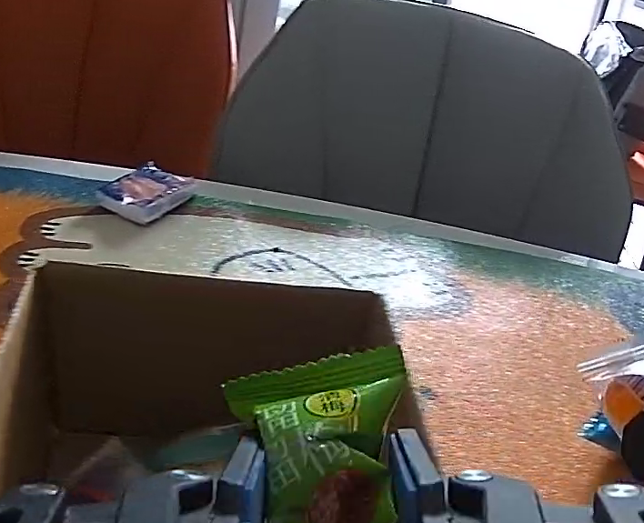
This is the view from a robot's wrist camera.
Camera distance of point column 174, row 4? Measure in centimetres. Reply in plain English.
Measured from the camera, point column 174, row 4 is 85.6 cm away.
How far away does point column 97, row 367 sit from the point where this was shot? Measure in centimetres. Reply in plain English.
Seen from the camera, point column 97, row 367 lies at a depth of 29.5 cm.
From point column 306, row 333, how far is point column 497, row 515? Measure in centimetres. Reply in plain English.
The Euclidean distance from point column 306, row 333 to point column 497, row 515 measures 21.0 cm.
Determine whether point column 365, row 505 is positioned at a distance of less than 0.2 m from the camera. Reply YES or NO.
YES
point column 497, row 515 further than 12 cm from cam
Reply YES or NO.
NO
